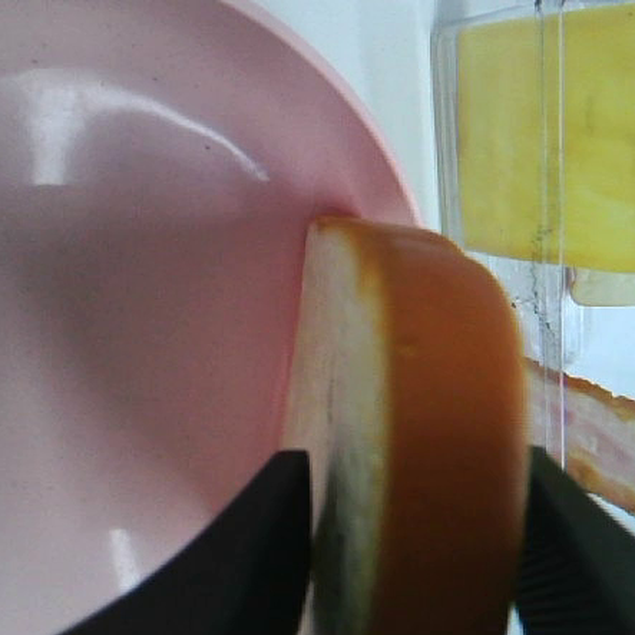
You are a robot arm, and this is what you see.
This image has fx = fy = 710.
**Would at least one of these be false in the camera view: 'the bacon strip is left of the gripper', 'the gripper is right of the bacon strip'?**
yes

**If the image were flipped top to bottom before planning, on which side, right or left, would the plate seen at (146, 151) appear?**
left

